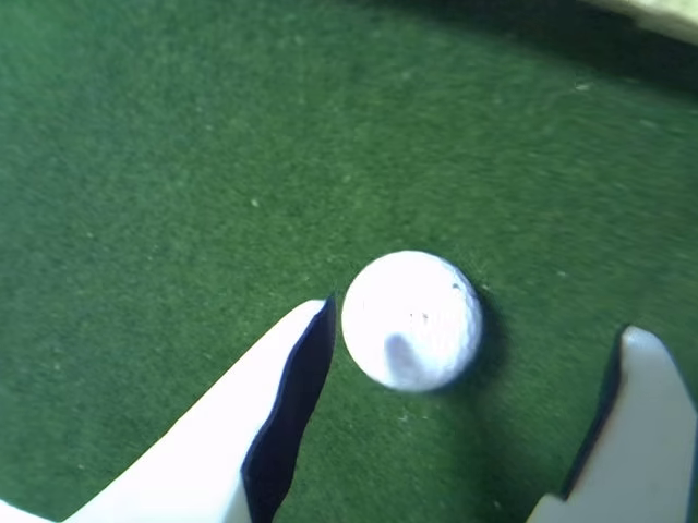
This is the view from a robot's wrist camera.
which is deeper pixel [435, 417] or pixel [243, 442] pixel [435, 417]
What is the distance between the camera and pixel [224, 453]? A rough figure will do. ~6 centimetres
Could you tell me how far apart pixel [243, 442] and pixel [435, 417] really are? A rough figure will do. ~10 centimetres
